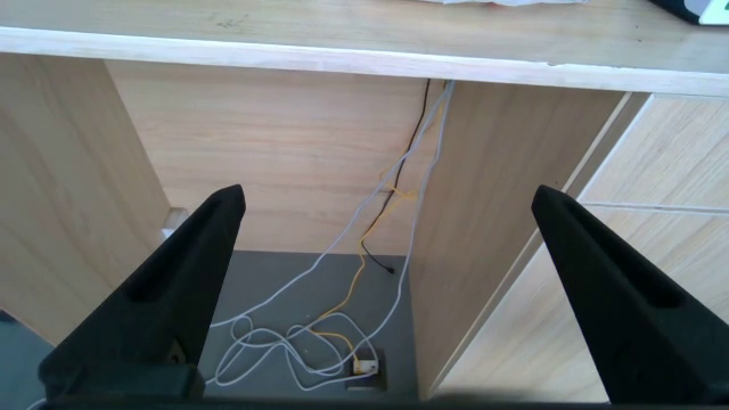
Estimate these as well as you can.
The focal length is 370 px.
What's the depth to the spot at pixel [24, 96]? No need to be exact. It's roughly 63 cm from the lens.
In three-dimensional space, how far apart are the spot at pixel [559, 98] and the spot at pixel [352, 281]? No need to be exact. That's roughly 92 cm.
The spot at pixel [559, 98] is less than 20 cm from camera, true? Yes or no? no
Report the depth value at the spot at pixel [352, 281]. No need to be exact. 124 cm.
